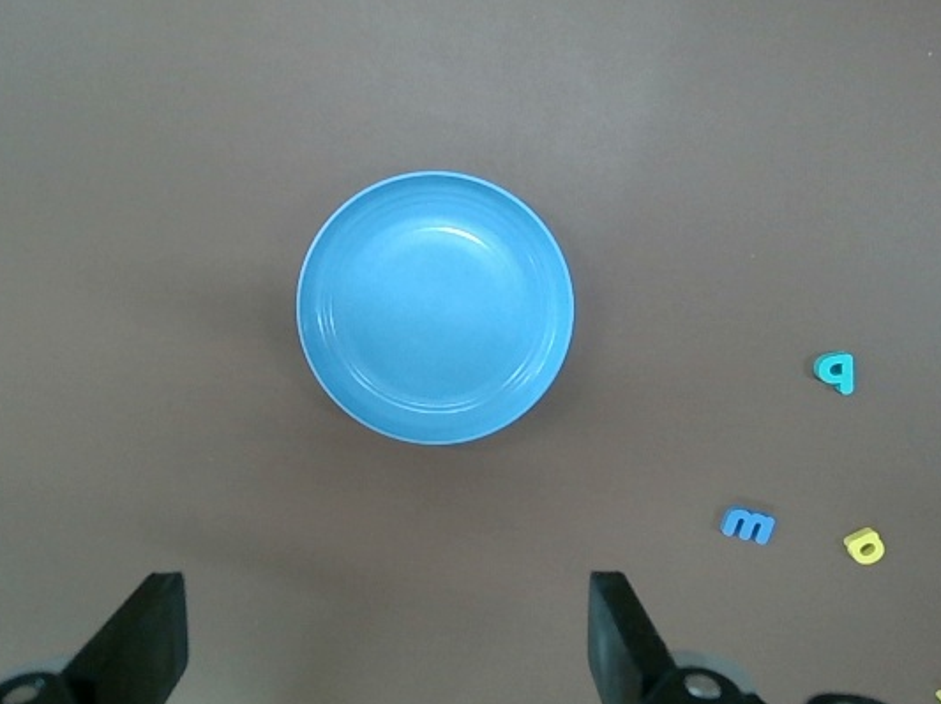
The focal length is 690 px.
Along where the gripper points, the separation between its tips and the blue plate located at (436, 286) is 0.343 m.
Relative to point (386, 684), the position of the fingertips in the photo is higher.
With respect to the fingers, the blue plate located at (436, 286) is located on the right.
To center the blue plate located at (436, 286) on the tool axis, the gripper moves 0.013 m right and 0.063 m up.
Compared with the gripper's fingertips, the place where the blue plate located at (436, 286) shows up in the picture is higher.
